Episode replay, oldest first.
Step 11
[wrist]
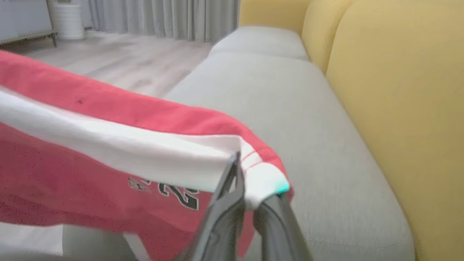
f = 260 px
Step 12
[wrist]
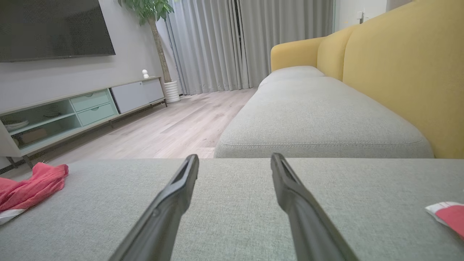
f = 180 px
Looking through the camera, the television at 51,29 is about 1.65 m away.
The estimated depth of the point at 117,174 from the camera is 0.36 m.
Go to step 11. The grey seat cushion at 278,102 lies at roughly 0.70 m from the camera.
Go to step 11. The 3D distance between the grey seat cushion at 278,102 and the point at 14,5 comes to 2.40 m.
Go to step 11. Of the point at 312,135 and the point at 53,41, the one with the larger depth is the point at 53,41.
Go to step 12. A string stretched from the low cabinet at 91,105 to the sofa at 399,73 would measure 2.38 m.
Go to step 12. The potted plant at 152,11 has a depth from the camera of 2.71 m.
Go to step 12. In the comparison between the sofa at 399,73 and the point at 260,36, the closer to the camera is the sofa at 399,73.
